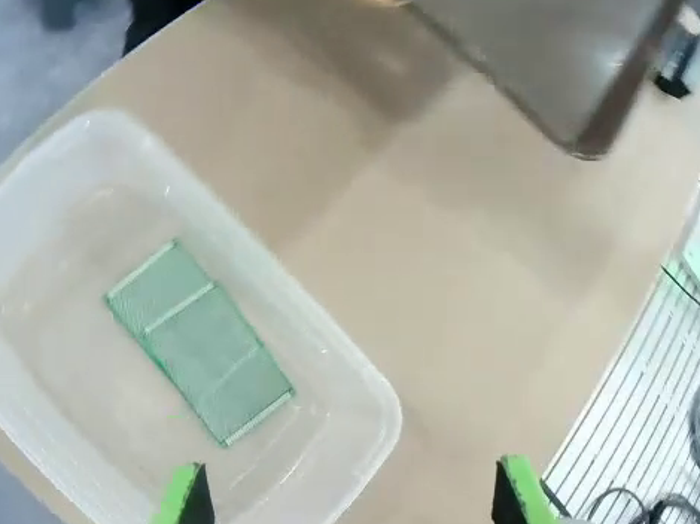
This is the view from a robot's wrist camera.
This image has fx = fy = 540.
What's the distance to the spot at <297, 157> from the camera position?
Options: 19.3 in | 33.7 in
19.3 in
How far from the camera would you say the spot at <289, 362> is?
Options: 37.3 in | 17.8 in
17.8 in
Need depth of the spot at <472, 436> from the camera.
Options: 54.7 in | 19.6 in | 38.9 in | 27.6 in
19.6 in
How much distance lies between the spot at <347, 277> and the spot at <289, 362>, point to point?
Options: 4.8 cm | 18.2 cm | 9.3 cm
9.3 cm
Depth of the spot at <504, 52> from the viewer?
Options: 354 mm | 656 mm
354 mm
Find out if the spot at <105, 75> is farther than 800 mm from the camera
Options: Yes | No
No
